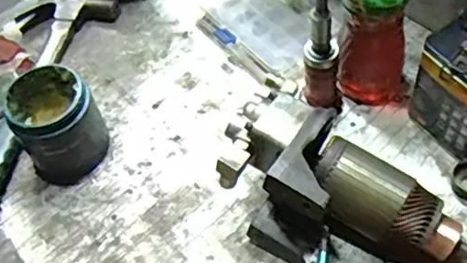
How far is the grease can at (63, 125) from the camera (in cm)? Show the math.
Endpoints: (25, 72), (87, 175)
Physical size ≈ 13.6 cm
Size in the image = √((87 − 25)² + (175 − 72)²) = 120 px
Focal length ≈ 590 px
Depth = focal length × physical size ÷ size in the image = 590 × 13.6 ÷ 120 = 66.9 cm
